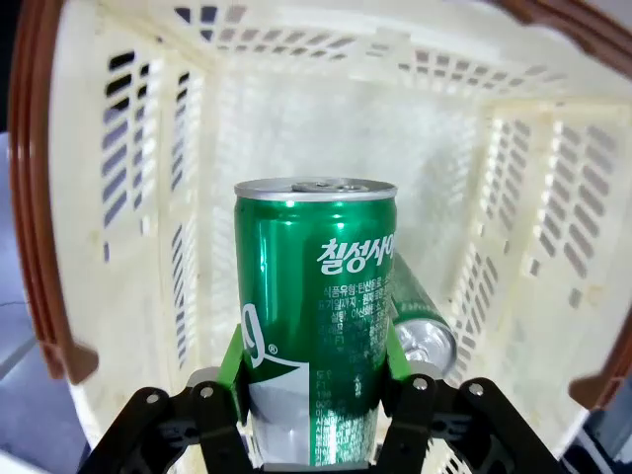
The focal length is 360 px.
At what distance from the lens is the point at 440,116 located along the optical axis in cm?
27.2

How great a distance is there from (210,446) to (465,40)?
0.165 metres

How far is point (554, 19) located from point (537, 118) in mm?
152

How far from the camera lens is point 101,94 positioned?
0.116 m

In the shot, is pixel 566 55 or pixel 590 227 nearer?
pixel 566 55

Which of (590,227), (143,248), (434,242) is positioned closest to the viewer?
(590,227)

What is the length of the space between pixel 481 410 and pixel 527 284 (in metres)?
0.147

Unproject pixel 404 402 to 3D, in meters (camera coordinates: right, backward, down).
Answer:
(0.026, -0.095, 0.046)

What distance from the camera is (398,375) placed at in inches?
4.34

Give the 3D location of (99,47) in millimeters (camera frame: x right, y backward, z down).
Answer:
(-82, -104, -74)

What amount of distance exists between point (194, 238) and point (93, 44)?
0.202m

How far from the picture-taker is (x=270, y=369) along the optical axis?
0.353 feet

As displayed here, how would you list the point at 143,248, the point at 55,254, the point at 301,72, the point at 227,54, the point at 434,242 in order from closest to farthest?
the point at 55,254 → the point at 143,248 → the point at 227,54 → the point at 301,72 → the point at 434,242

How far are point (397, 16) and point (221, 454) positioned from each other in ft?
0.486

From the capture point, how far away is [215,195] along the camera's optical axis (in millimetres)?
290

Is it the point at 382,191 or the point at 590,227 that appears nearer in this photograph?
the point at 382,191

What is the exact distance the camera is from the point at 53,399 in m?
1.431

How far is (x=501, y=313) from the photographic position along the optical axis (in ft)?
0.754

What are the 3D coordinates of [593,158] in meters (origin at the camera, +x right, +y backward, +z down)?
(0.146, -0.144, -0.044)

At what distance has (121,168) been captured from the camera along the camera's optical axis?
0.149 meters

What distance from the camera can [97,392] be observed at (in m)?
0.130

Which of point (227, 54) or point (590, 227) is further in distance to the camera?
point (227, 54)

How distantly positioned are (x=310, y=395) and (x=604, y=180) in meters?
0.169
